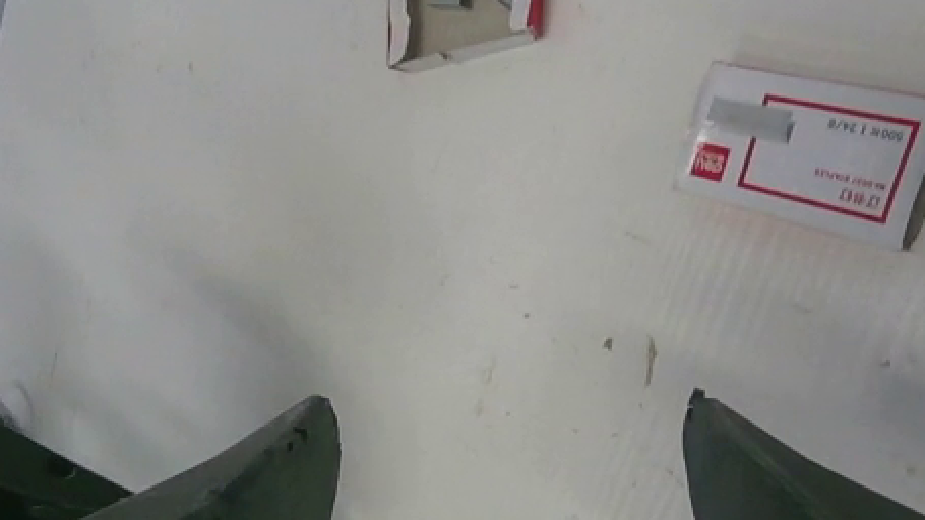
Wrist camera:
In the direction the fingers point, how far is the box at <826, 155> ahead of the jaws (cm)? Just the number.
8.6
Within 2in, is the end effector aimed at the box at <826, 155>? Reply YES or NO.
NO
